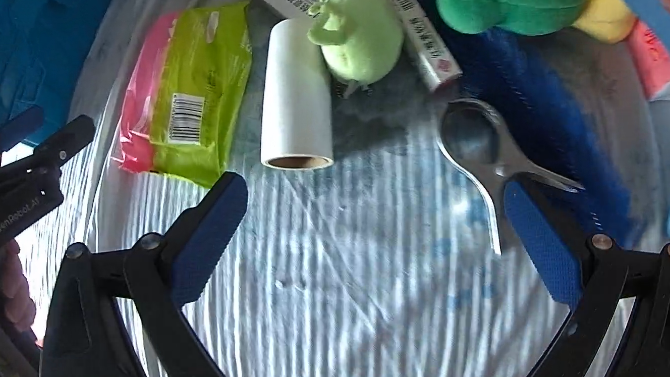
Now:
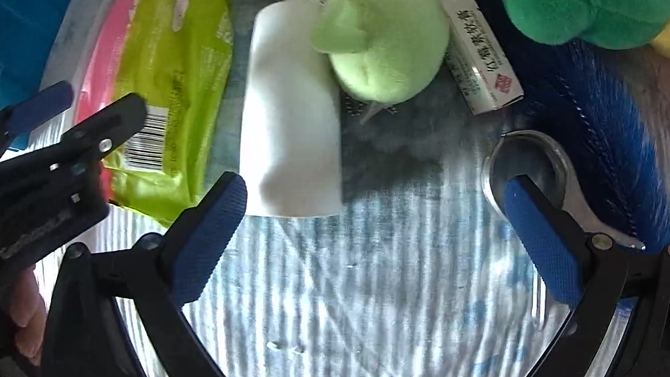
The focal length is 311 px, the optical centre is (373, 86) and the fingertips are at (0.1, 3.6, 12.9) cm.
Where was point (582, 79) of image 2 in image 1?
[511, 59]
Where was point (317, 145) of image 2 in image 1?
[316, 121]
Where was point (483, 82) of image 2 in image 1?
[429, 65]
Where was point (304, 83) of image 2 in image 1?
[306, 78]
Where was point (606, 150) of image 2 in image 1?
[536, 111]
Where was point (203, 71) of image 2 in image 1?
[231, 71]
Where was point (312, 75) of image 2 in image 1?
[311, 71]
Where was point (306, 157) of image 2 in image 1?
[308, 130]
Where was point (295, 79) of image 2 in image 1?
[299, 75]
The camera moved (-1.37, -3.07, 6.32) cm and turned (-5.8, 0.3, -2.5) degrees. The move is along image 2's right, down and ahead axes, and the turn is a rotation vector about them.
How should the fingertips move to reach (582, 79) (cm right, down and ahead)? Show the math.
Same point in image 1: (511, 59)
Lens distortion: too large to triangulate
Depth: about 12.7 cm
Right of the camera: about 10.3 cm
Down from the camera: about -0.3 cm
From the fingertips = (right, down, depth) - fingertips = (10.3, -0.3, 12.7) - (0.1, 3.6, 12.9) = (10.2, -3.9, -0.2) cm
Between the fingers? no
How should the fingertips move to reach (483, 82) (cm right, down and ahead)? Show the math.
Same point in image 1: (429, 65)
Lens distortion: small
With the camera's turn undone = (429, 65) rotated by (5.8, -0.3, 2.5) degrees = (430, 36)
Parallax in x = 430 - 483 = -53 px
Pixels from centre = 430 - 373 = 57 px
Depth = (focal length * move right - pixels from centre * move ahead) / parallax = (311 * (-1.37) - 57 * 6.32) / (-53) = (-426.07 - 360.24) / (-53) = -786.31 / (-53) = 14.8 cm
Right of the camera: about 5.5 cm
Down from the camera: about -0.2 cm
From the fingertips = (right, down, depth) - fingertips = (5.5, -0.2, 14.8) - (0.1, 3.6, 12.9) = (5.4, -3.8, 1.9) cm
Between the fingers? no
